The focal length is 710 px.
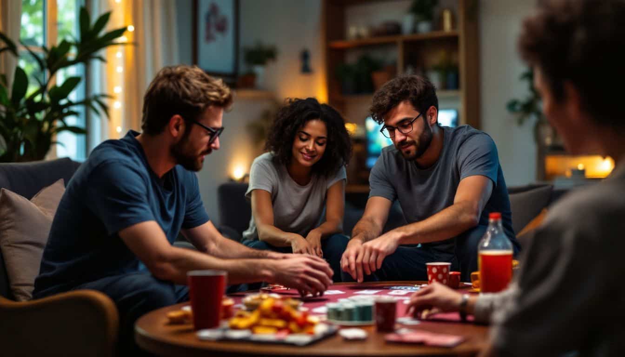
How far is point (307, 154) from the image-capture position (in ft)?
10.6

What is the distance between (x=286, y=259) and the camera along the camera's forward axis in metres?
1.86

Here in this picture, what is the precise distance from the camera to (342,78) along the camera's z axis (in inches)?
296

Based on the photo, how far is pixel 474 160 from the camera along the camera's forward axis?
9.08 feet

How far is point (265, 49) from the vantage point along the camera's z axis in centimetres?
744

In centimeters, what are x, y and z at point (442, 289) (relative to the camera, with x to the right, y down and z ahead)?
(30, 25, 162)

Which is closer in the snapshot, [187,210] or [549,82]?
[549,82]

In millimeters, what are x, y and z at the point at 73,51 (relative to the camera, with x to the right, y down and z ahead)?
(-1879, -997, 5574)

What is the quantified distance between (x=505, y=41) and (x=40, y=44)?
167 inches

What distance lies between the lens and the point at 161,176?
2.21 metres

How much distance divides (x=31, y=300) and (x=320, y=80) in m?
5.87

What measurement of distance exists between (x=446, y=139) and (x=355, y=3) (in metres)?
5.02

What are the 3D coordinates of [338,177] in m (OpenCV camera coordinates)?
(0.12, -0.01, 3.35)

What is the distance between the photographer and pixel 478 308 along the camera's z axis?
5.06 ft

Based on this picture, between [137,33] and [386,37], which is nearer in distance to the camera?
[137,33]

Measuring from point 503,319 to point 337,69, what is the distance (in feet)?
21.3

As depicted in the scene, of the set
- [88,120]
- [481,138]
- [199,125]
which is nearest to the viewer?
[199,125]

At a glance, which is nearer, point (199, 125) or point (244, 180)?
point (199, 125)

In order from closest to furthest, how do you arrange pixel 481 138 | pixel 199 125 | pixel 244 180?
1. pixel 199 125
2. pixel 481 138
3. pixel 244 180

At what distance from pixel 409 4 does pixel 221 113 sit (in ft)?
18.1

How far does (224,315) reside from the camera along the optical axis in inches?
65.0

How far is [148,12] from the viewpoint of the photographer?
5637mm

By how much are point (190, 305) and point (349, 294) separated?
558mm
